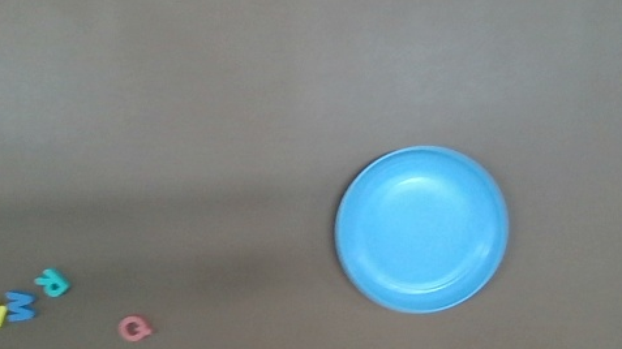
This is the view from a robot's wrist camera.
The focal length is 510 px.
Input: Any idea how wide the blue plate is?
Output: ~20.0 cm
